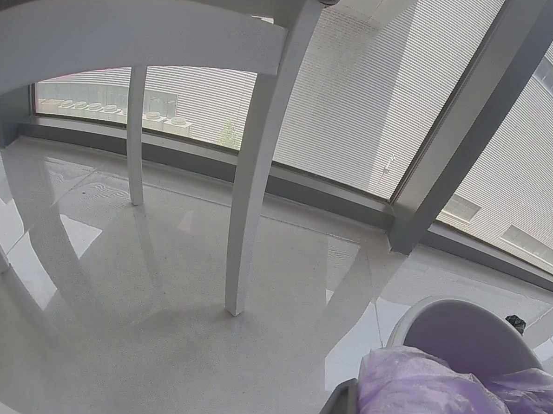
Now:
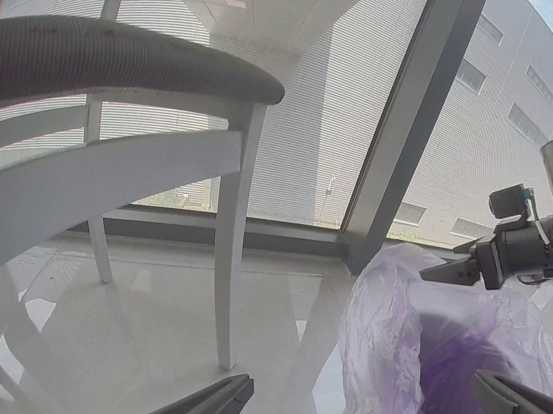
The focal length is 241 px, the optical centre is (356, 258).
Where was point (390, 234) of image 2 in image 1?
[439, 218]
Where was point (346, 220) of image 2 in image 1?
[397, 192]
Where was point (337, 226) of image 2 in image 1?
[387, 196]
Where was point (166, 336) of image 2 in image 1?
[179, 267]
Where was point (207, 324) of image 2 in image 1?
[224, 265]
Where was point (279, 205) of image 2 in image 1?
[329, 161]
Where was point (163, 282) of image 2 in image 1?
[192, 215]
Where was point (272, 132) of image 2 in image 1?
[334, 81]
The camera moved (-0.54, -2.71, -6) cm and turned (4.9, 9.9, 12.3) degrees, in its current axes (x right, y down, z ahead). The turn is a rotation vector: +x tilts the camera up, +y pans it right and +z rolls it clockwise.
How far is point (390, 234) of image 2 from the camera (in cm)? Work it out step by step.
In image 1: (439, 218)
Lens distortion: small
With the camera's turn undone = (439, 218) rotated by (-4.9, -9.9, -12.3) degrees = (387, 228)
Shift in y = 228 − 234 = -6 px, too small to triangulate
Depth by eye ≈ 95.2 cm
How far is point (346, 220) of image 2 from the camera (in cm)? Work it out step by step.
In image 1: (397, 192)
Lens distortion: small
With the camera's turn undone = (397, 192) rotated by (-4.9, -9.9, -12.3) degrees = (343, 212)
Shift in y = 212 − 220 = -8 px, too small to triangulate
Depth by eye ≈ 81.4 cm
